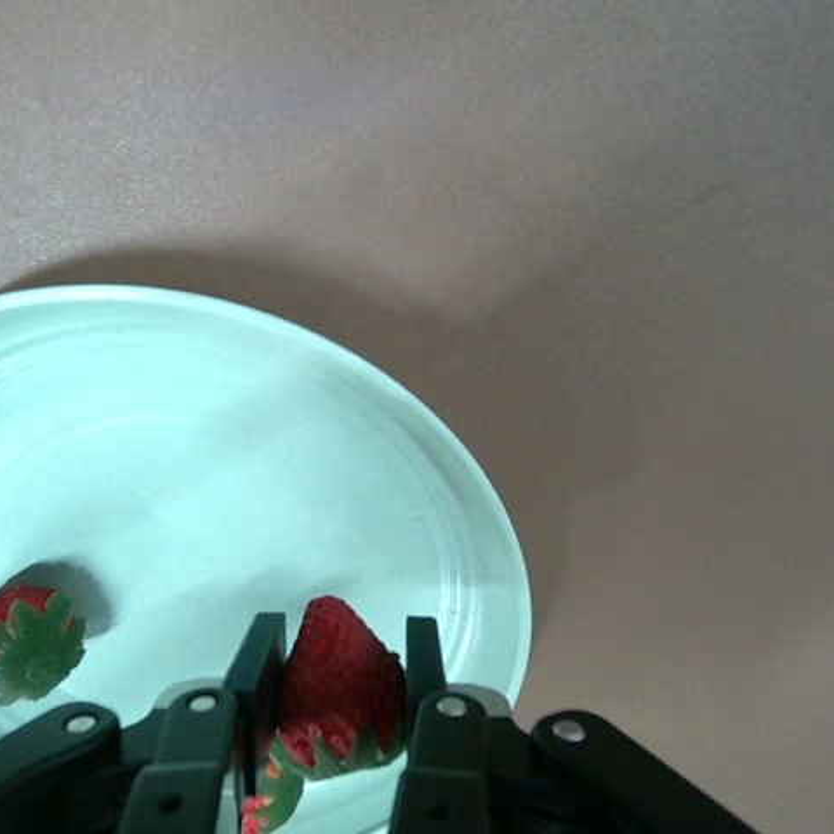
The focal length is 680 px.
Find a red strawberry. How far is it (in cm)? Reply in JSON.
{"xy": [343, 690], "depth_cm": 14.2}
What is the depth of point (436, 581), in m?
0.195
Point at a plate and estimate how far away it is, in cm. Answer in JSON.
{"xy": [185, 450], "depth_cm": 18.0}
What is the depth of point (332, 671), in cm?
14.4
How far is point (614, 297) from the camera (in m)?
0.171
